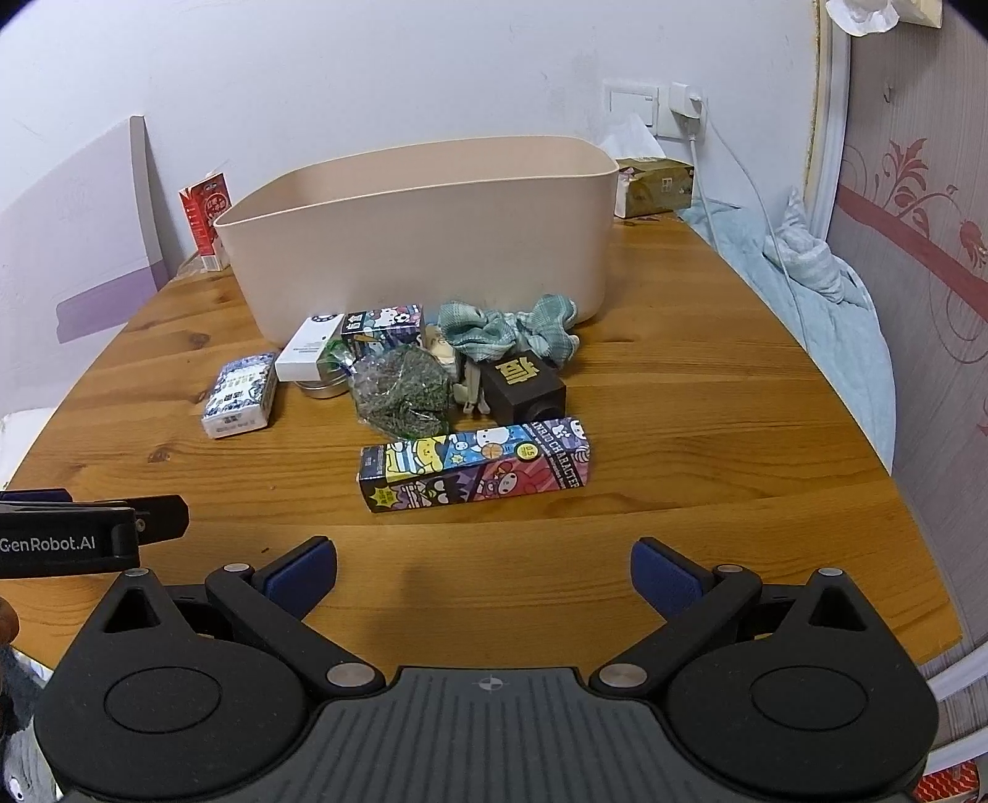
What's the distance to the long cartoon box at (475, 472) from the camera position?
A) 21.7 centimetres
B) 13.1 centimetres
A

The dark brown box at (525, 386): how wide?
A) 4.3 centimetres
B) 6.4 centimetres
A

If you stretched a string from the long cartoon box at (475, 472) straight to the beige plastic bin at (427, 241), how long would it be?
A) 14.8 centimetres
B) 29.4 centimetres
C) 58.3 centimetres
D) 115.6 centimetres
A

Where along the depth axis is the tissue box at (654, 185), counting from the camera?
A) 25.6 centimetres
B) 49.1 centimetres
B

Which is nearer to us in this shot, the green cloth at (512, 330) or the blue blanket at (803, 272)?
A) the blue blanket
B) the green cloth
B

